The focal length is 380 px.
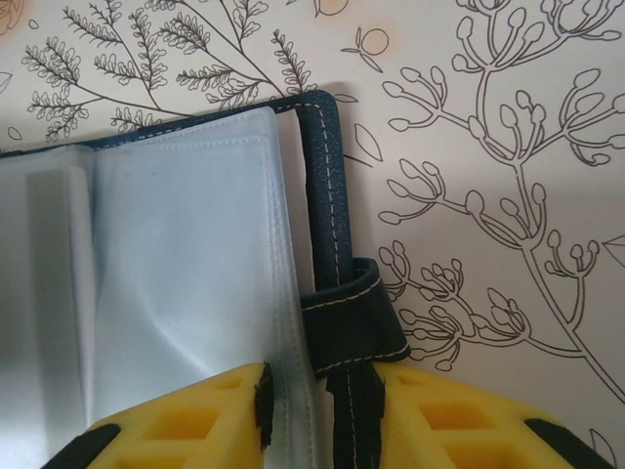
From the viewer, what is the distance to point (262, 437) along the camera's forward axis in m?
0.08

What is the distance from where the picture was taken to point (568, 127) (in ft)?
0.28

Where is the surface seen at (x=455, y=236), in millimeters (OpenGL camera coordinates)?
(33, -1, -90)

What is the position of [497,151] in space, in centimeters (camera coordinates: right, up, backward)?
(4.2, 1.9, -8.8)

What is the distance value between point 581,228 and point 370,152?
0.165ft

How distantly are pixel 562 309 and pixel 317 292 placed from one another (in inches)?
2.15

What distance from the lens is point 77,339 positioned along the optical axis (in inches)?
4.18

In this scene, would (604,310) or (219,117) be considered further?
(219,117)

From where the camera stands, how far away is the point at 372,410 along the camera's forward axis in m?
0.09

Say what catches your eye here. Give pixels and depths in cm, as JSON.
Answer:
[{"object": "strap", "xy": [355, 319], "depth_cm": 8.6}]

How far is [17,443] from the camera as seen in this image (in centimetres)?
10.9

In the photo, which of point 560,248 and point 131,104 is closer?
point 560,248

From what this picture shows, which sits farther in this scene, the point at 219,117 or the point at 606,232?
the point at 219,117

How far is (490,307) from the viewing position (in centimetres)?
8.8

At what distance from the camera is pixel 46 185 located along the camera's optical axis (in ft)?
0.35

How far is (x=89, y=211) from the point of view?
0.11 m

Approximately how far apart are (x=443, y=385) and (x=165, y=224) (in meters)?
0.08

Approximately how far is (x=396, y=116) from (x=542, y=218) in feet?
0.14
